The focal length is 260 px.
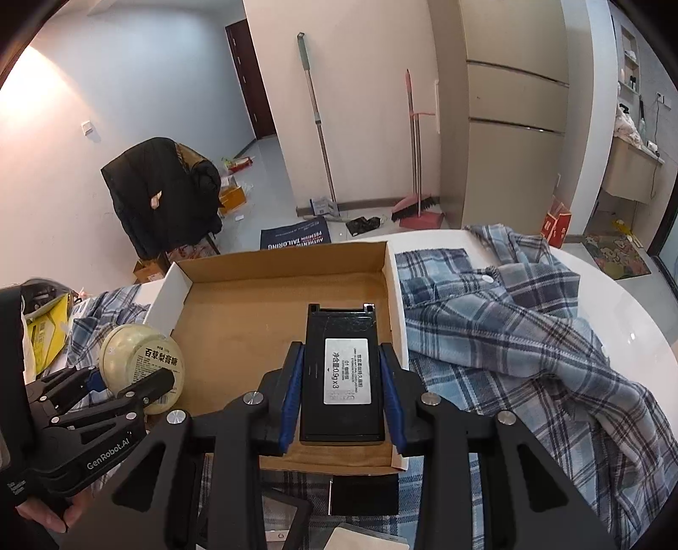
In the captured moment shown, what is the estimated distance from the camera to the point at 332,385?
0.10 meters

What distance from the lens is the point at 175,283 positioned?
0.25m

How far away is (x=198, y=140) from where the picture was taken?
2239 mm

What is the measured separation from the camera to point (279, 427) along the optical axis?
68mm

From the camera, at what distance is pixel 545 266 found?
188 mm

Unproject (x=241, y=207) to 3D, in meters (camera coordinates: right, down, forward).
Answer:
(-0.812, -0.634, 2.019)

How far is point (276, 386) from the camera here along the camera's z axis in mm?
86

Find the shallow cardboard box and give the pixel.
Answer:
(237, 321)

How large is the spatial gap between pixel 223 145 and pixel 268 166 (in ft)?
2.82

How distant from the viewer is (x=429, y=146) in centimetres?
126.9

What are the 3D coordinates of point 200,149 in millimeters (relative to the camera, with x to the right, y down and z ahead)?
(-1510, -1469, 2300)

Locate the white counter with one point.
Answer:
(627, 321)

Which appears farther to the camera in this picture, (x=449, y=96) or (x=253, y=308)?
(x=449, y=96)

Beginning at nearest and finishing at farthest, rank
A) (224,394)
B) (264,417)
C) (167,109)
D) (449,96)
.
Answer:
(264,417) → (224,394) → (449,96) → (167,109)

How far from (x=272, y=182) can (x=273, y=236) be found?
0.93m

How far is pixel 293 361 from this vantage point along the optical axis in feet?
0.33

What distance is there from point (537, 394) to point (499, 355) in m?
0.06

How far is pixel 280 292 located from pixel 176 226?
4.061ft

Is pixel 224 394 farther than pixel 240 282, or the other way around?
pixel 240 282
